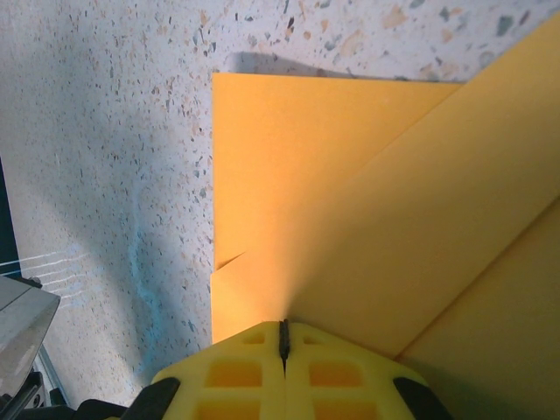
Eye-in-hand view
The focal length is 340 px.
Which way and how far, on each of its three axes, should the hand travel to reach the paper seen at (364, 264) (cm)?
right by 1.6 centimetres, then up by 3.0 centimetres, then back by 0.8 centimetres
